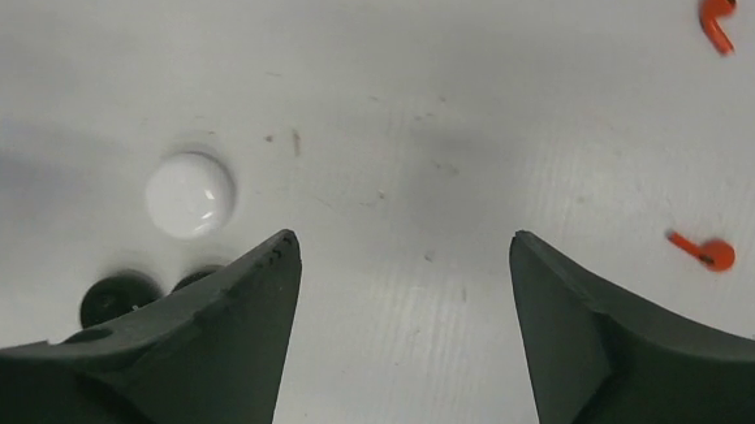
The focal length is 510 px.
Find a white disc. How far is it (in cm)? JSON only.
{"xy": [192, 195], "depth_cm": 27.8}
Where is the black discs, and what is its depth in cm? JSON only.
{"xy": [117, 299], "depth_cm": 29.1}
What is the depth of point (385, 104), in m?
0.28
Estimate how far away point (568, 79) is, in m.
0.26
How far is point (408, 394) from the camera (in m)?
0.29
